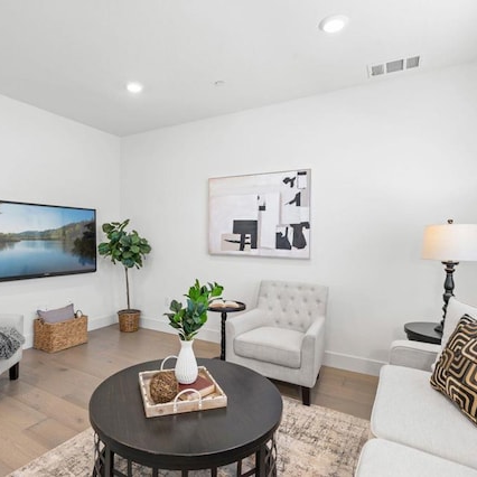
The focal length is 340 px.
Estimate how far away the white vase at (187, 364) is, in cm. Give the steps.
Edge pixels: (184, 340), (187, 384)
True size ≈ 23.5 cm
Size in the image = √((187 - 184)² + (384 - 340)²) = 44 px
Depth = focal length · true size / size in the image = 340 · 23.5 / 44 = 181.6 cm
